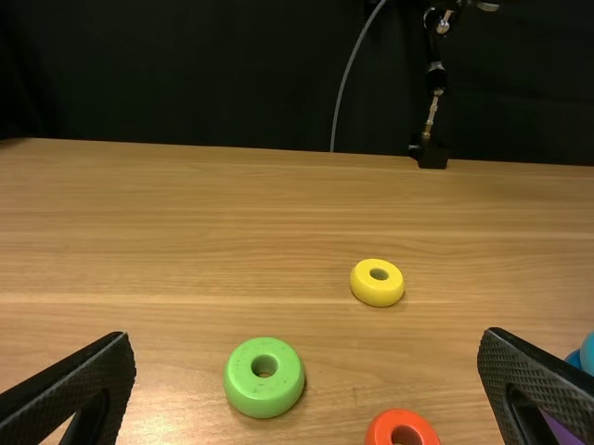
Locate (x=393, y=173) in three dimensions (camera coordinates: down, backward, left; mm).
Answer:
(-73, -566, -146)

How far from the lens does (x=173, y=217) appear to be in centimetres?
41.1

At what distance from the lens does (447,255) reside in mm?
391

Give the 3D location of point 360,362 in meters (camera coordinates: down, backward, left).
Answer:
(0.105, -0.267, -0.045)

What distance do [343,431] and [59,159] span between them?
1.693 ft

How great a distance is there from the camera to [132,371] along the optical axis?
0.265ft

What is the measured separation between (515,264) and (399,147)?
1.241ft

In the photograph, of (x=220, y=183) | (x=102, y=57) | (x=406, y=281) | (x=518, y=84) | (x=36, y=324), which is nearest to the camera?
(x=36, y=324)

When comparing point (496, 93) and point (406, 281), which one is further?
point (496, 93)

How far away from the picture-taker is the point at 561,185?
0.580 metres

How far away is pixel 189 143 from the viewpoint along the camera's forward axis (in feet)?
2.227

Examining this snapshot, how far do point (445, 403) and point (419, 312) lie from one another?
0.277 feet

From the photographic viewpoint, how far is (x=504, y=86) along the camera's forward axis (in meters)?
0.682

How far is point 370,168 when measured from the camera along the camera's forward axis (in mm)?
578

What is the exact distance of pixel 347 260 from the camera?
0.371 meters

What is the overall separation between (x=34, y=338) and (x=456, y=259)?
384 mm

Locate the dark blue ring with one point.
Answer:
(574, 359)

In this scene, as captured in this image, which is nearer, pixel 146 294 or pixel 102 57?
pixel 146 294
